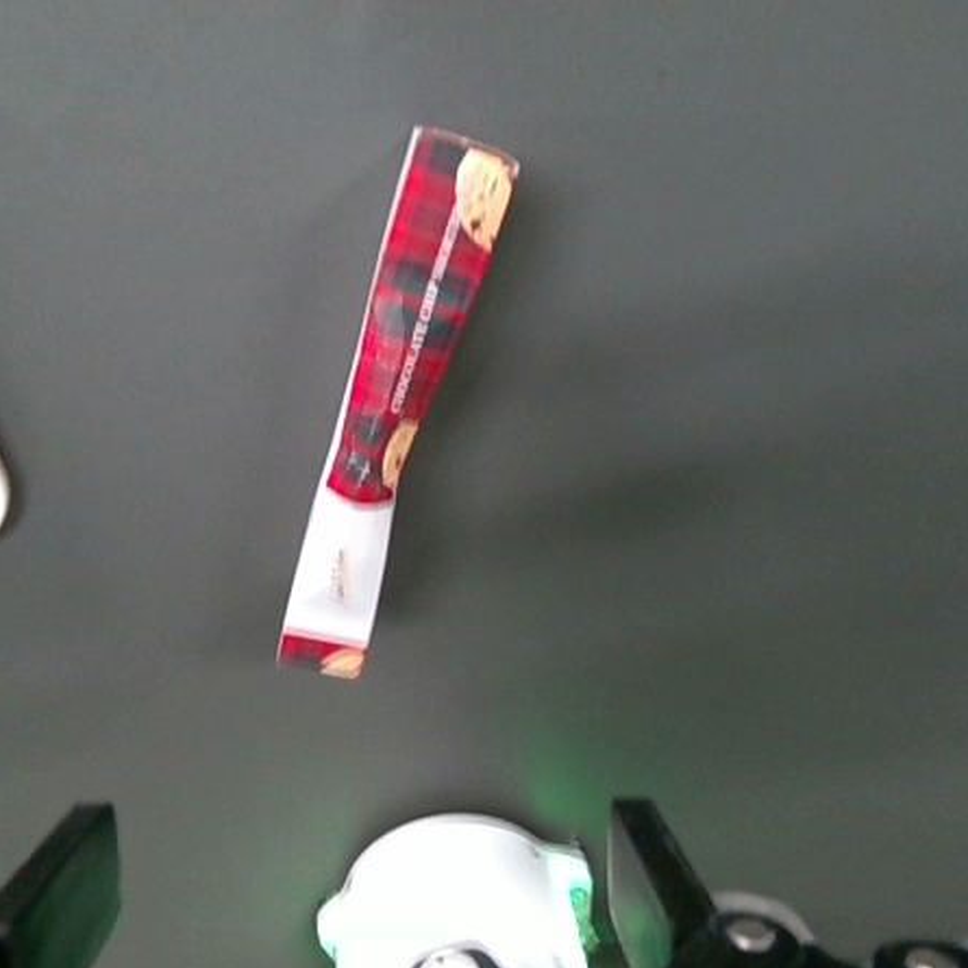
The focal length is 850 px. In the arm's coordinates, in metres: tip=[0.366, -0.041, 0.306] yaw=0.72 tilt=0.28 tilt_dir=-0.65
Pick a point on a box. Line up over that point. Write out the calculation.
Box: at (394, 403)
Going straight down, the gripper lands at: (358, 429)
Offset right in the image: about 0.016 m
Offset up in the image: about 0.012 m
Image right, in the arm's axes = (cos(yaw), sin(yaw)) = (cos(0.72), sin(0.72)) = (0.752, 0.659)
Image up, in the arm's axes = (-sin(yaw), cos(yaw)) = (-0.659, 0.752)
Move = offset right * image right + offset up * image up = 0.016 * (0.752, 0.659) + 0.012 * (-0.659, 0.752) = (0.004, 0.020) m
Goal = tip + move = (0.366, -0.041) + (0.004, 0.020) = (0.370, -0.021) m
Length of the move = sqrt(0.004^2 + 0.020^2) = 0.02040 m
Lined up already (within 0.02 m)? 0.02040 >= 0.02, so no
